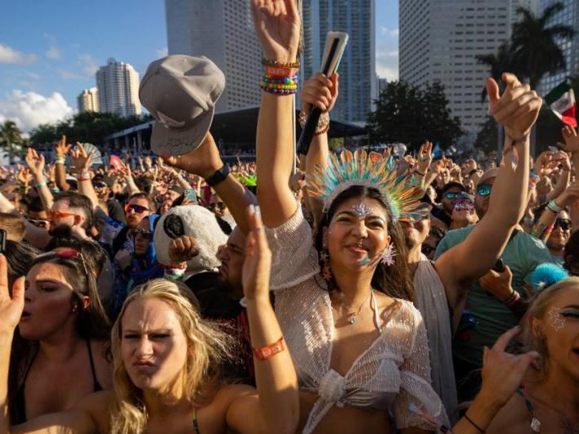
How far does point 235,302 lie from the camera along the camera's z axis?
241 cm

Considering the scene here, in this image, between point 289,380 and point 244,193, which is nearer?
point 289,380

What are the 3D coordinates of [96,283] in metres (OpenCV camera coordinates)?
(-1.11, 0.38, 2.51)

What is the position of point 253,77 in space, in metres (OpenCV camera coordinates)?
(-6.46, -25.34, 79.24)

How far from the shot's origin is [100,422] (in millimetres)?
1794

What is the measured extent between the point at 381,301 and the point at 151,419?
111 centimetres

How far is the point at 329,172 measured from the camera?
2140 millimetres

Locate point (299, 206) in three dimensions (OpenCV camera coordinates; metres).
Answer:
(0.04, -0.05, 1.87)

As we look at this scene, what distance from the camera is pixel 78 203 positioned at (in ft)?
14.2

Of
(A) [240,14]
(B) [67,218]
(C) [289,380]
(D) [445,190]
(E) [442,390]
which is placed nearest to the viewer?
(C) [289,380]

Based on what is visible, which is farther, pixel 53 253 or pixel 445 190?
pixel 445 190

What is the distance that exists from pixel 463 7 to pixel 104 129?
216 feet

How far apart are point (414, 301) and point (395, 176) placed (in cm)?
62

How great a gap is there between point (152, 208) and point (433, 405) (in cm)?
381

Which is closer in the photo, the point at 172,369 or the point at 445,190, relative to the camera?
the point at 172,369

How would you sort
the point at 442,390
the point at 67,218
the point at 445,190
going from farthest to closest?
the point at 445,190 > the point at 67,218 > the point at 442,390

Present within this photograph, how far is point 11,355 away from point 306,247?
154 cm

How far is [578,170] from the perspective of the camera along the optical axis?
4133mm

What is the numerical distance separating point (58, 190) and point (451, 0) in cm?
8865

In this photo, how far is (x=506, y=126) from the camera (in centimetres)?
185

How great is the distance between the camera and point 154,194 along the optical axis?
765cm

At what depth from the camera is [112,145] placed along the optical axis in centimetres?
6425

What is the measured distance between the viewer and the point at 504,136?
77.2 inches
